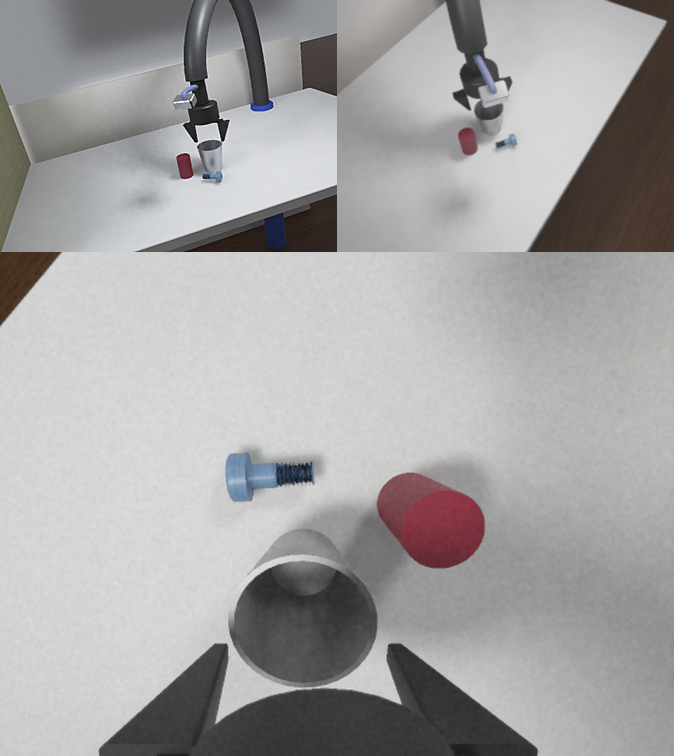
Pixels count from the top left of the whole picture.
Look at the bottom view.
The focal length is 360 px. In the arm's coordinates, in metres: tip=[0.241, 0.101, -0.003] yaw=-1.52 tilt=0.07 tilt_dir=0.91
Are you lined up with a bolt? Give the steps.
Bolt: pixel (261, 475)
Spot straight below the gripper: (306, 581)
Offset right in the picture: about -0.029 m
Offset up in the picture: about 0.077 m
Picture right, in the arm's axes = (cos(yaw), sin(yaw)) = (cos(-1.52), sin(-1.52)) = (0.051, -0.999)
Picture up, in the arm's axes = (-sin(yaw), cos(yaw)) = (0.999, 0.051)
Move = offset right * picture right + offset up * picture up = -0.029 * (0.051, -0.999) + 0.077 * (0.999, 0.051) = (0.075, 0.033) m
New position = tip + move = (0.241, 0.101) + (0.075, 0.033) = (0.316, 0.134) m
Length of the move = sqrt(0.075^2 + 0.033^2) = 0.082 m
Lined up (within 0.02 m)? 0.082 >= 0.02, so no
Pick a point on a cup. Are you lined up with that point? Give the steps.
Cup: pixel (302, 613)
Spot straight below the gripper: (306, 581)
Offset right in the picture: about -0.004 m
Offset up in the picture: about -0.014 m
Picture right, in the arm's axes = (cos(yaw), sin(yaw)) = (cos(-1.52), sin(-1.52)) = (0.051, -0.999)
Picture up, in the arm's axes = (-sin(yaw), cos(yaw)) = (0.999, 0.051)
Move = offset right * picture right + offset up * picture up = -0.004 * (0.051, -0.999) + (-0.014) * (0.999, 0.051) = (-0.014, 0.003) m
New position = tip + move = (0.241, 0.101) + (-0.014, 0.003) = (0.227, 0.104) m
Length of the move = sqrt((-0.014)^2 + 0.003^2) = 0.014 m
Lined up (within 0.02 m)? 0.014 < 0.02, so yes
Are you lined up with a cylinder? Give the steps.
Cylinder: pixel (431, 520)
Spot straight below the gripper: (306, 581)
Offset right in the picture: about 0.059 m
Offset up in the picture: about 0.061 m
Picture right, in the arm's axes = (cos(yaw), sin(yaw)) = (cos(-1.52), sin(-1.52)) = (0.051, -0.999)
Picture up, in the arm's axes = (-sin(yaw), cos(yaw)) = (0.999, 0.051)
Move = offset right * picture right + offset up * picture up = 0.059 * (0.051, -0.999) + 0.061 * (0.999, 0.051) = (0.064, -0.056) m
New position = tip + move = (0.241, 0.101) + (0.064, -0.056) = (0.305, 0.045) m
Length of the move = sqrt(0.064^2 + (-0.056)^2) = 0.085 m
Lined up (within 0.02 m)? 0.085 >= 0.02, so no
